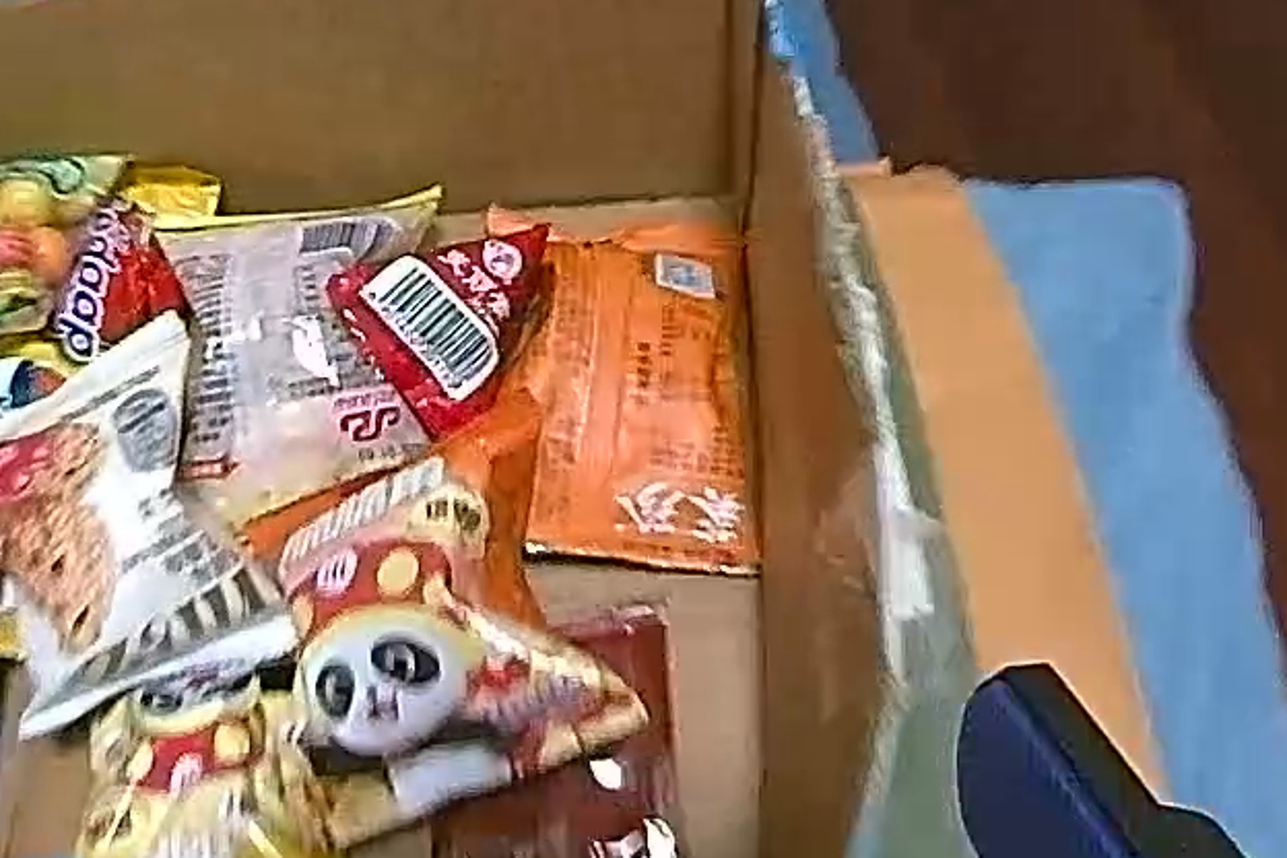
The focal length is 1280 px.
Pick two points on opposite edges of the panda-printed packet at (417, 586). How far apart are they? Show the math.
Actual span ≈ 7.6 cm
Opposite edges: (376, 476), (494, 788)
Apparent span = √((494 − 376)² + (788 − 476)²) = 334 px
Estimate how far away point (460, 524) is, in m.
0.278
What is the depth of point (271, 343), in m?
0.334
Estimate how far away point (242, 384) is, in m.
0.333
